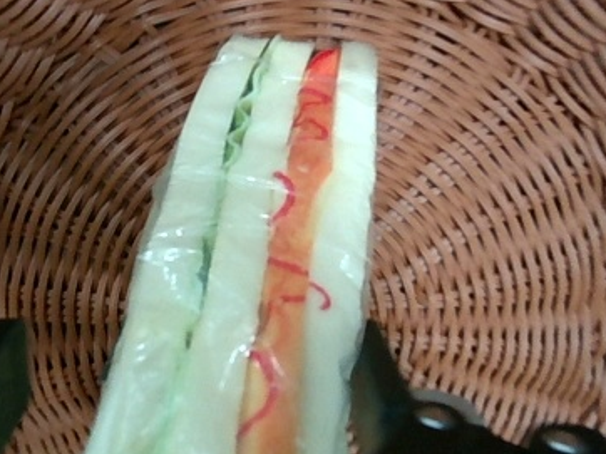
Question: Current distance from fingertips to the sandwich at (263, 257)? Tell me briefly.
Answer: Estimated at 3.6 cm.

